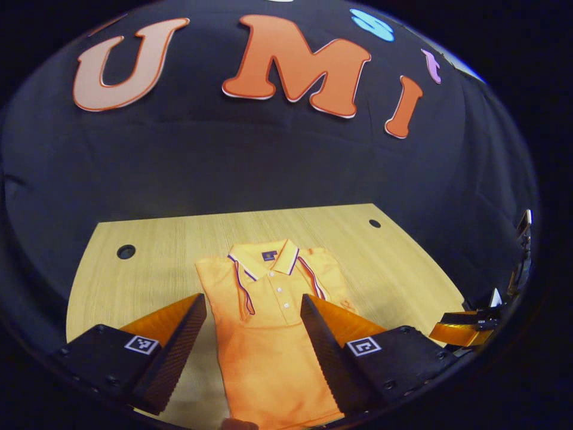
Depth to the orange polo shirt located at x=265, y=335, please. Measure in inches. about 11.7 inches
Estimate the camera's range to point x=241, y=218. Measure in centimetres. about 59.5 centimetres
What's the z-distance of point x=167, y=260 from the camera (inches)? about 15.4 inches
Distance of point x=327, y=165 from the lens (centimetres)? about 59.1 centimetres
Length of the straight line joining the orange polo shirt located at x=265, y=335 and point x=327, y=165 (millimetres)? about 556 millimetres
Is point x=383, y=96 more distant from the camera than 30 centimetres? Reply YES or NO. YES
